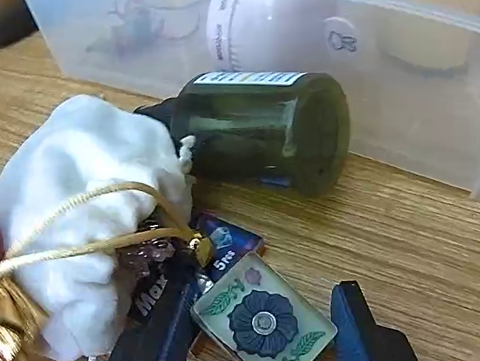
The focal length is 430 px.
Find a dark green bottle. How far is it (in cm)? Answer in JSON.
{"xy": [259, 126], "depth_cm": 13.0}
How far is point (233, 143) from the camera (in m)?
0.136
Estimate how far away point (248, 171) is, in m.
0.138
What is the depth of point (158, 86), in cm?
20.1
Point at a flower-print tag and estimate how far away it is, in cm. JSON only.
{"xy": [251, 311], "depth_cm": 11.4}
